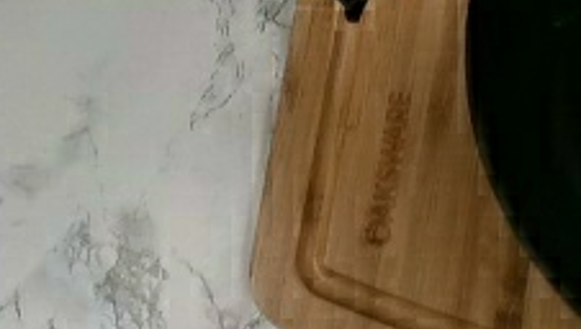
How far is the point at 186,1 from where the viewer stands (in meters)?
0.302

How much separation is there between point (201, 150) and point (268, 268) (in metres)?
0.059

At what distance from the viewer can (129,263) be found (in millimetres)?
293

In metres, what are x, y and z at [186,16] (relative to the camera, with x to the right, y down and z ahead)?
(-0.039, -0.056, 0.301)

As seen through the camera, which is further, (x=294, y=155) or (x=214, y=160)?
(x=214, y=160)

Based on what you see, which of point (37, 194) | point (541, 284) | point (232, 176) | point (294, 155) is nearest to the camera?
point (541, 284)

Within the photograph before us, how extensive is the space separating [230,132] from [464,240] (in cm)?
9.6

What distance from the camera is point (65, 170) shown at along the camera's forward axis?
30.8 cm

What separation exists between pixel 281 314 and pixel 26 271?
0.372 ft

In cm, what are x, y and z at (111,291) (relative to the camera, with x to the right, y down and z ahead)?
(-6.5, 4.6, 29.4)

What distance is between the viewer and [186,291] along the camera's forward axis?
0.932ft

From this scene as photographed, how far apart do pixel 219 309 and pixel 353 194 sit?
0.068 m

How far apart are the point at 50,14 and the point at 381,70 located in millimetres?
147

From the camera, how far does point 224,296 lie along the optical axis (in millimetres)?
279

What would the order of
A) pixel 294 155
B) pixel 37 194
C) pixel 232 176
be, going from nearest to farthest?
pixel 294 155 < pixel 232 176 < pixel 37 194

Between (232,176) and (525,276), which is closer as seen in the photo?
(525,276)

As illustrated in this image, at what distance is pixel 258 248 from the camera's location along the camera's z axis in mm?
255

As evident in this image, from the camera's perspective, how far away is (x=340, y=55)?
0.844ft

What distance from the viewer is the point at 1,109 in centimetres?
32.3

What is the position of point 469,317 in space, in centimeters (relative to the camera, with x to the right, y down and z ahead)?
(5.3, 4.5, 23.3)

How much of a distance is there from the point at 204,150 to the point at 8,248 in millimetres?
88

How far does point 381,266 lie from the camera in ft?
0.797

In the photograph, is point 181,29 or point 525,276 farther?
point 181,29
